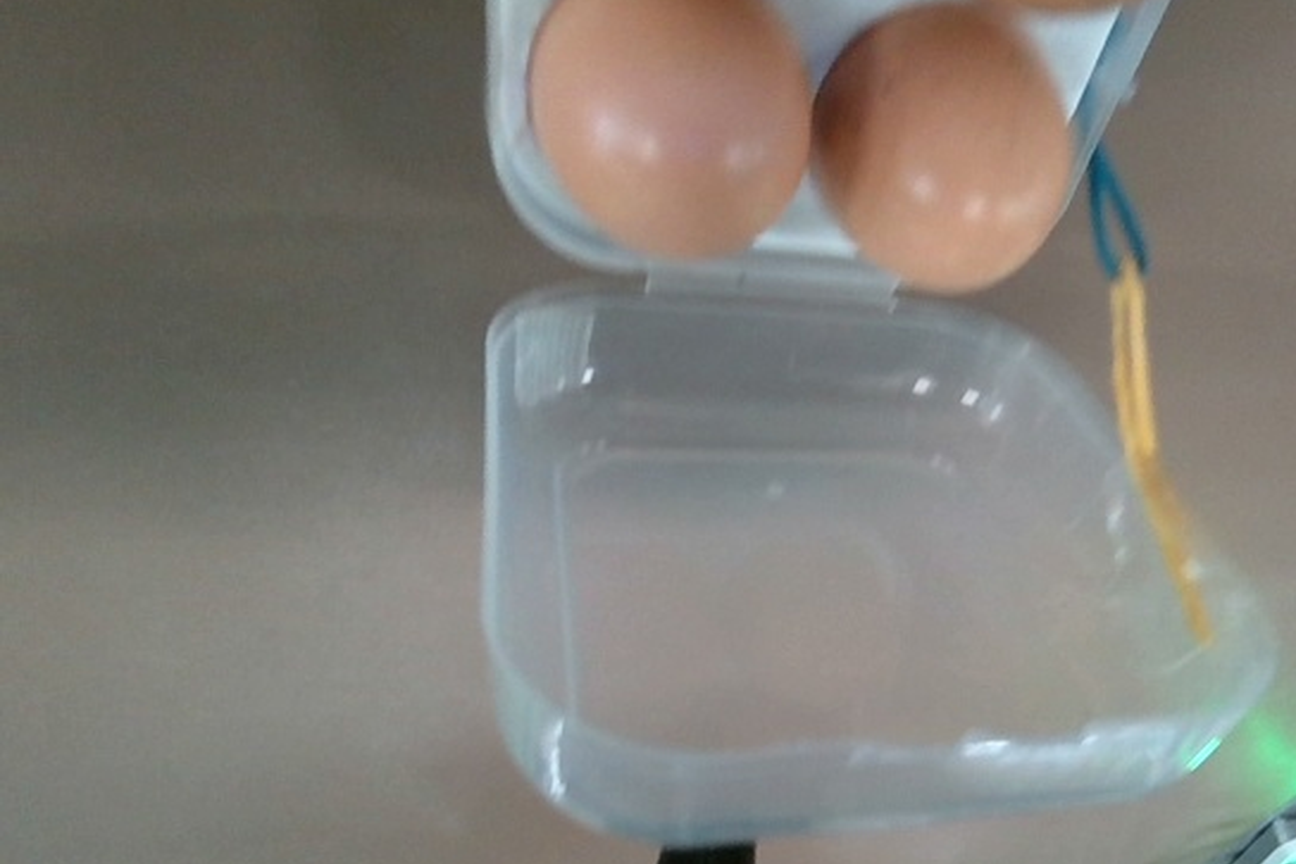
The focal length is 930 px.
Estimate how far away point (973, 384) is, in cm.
20.3
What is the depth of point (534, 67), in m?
0.132
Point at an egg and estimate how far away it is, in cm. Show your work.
Pixel: (670, 82)
Edges: (530, 105), (808, 105)
Apparent span = 808 - 530 = 278 px
Actual span ≈ 4.0 cm
Distance from the camera = focal length * actual span / apparent span = 930 * 4.0 / 278 = 13.4 cm
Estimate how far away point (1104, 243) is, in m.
0.192
